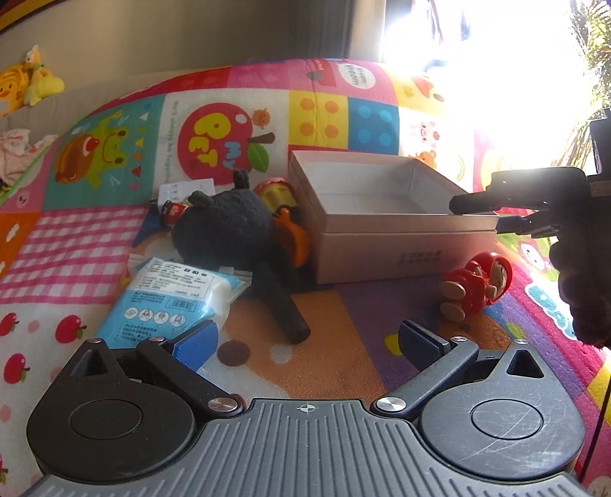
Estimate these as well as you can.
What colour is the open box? Pale pink.
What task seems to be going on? Items on a colourful mat seem to be getting tidied into an open box.
Distance from the black plush toy near (229, 229) to the open pink box near (382, 245)? (Unit: m) I'd say 0.131 m.
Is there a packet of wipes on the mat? Yes, at the left.
